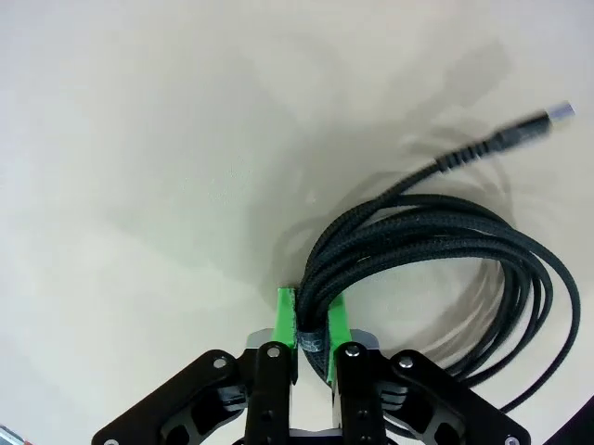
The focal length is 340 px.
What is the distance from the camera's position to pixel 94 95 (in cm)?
11.7

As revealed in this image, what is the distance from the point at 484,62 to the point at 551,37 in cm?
4.3

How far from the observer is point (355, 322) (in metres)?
0.160

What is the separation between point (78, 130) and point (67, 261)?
73 millimetres

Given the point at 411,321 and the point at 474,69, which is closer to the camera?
the point at 474,69

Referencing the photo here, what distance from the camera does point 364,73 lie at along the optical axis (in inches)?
4.48

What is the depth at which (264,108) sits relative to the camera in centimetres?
12.0

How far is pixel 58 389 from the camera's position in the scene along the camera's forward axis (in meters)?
0.204

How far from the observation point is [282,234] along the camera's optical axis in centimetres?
14.1

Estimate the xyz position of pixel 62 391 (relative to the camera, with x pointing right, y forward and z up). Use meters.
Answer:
(-0.193, 0.204, -0.133)

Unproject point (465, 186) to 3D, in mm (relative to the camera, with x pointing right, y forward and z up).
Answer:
(72, 130, 18)

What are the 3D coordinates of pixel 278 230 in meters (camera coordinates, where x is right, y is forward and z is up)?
(-0.008, 0.140, 0.000)

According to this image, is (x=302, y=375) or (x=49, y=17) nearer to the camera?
(x=49, y=17)

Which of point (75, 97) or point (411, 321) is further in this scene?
point (411, 321)

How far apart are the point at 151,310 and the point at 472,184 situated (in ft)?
0.546

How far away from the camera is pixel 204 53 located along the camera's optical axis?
111mm

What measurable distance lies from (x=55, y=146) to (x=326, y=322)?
5.87 inches

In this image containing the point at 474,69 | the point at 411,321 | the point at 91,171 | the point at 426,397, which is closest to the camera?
the point at 426,397

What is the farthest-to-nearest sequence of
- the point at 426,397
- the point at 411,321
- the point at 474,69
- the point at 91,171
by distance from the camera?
1. the point at 411,321
2. the point at 91,171
3. the point at 474,69
4. the point at 426,397

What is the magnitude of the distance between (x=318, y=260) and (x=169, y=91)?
0.090m

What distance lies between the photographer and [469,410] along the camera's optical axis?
0.074 meters

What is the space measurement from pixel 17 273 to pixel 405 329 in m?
0.234

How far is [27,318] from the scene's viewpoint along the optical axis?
0.564 ft
